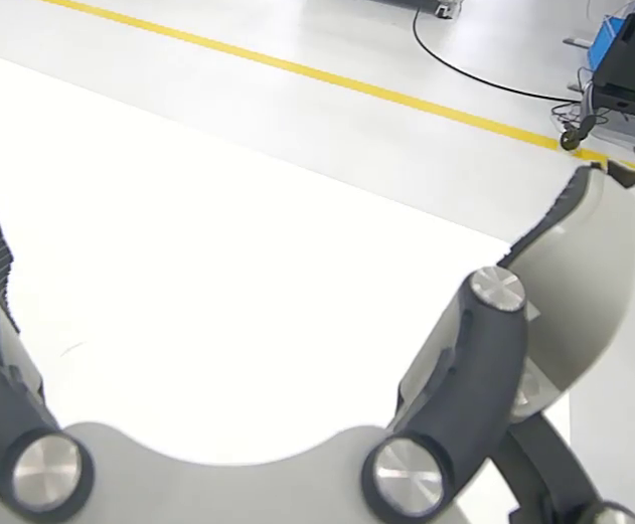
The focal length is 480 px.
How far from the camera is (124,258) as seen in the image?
42.3 cm

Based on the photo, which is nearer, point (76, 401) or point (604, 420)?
point (76, 401)

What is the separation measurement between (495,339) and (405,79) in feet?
7.515

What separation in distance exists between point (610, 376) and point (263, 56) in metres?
1.700

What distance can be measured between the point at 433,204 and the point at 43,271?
133.6 cm

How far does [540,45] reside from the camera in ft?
9.314

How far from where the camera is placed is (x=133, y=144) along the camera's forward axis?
53.2cm

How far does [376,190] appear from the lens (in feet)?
5.159

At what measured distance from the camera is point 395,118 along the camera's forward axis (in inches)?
75.23

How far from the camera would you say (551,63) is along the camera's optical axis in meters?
2.647

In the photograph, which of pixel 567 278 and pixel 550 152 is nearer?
pixel 567 278

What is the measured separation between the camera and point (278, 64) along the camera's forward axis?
203.5cm

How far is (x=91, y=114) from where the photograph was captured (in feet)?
1.798

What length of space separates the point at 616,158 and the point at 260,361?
2.035 metres

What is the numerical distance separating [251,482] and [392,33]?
2857 mm

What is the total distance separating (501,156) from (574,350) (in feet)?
6.261

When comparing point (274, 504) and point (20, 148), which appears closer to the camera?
point (274, 504)

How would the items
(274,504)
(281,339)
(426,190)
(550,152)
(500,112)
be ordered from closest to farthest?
(274,504) → (281,339) → (426,190) → (550,152) → (500,112)

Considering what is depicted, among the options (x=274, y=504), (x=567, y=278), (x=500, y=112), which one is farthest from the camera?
(x=500, y=112)

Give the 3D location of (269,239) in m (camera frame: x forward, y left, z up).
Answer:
(0.473, 0.050, 0.022)

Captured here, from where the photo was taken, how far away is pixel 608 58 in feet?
6.375

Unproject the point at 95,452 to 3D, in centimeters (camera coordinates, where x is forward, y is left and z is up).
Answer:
(6.5, 2.9, -2.5)

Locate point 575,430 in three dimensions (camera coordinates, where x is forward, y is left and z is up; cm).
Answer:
(113.0, -52.0, -33.8)
